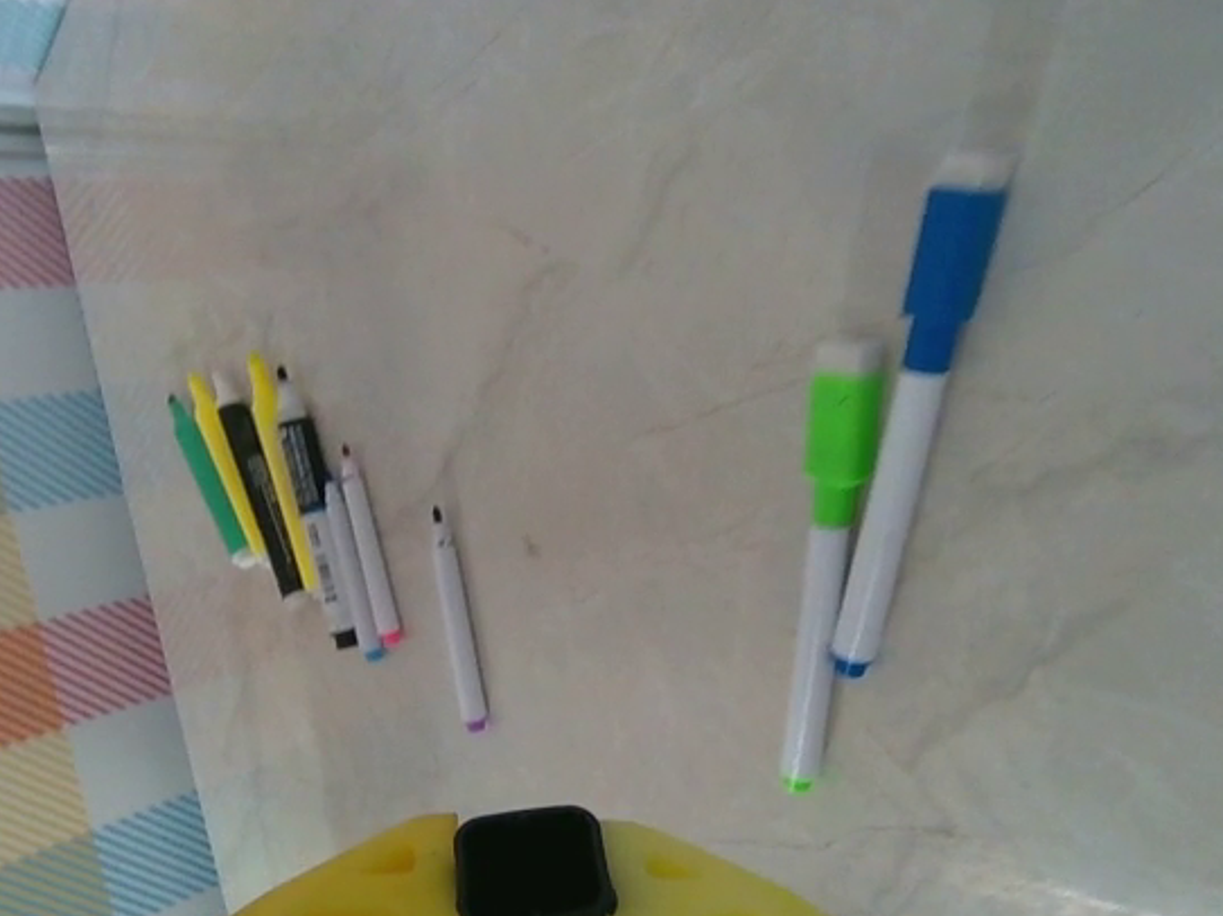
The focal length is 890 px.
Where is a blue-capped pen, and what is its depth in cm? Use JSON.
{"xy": [964, 206], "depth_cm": 16.2}
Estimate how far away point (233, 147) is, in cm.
41.3
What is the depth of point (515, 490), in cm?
30.3
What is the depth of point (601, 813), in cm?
30.6
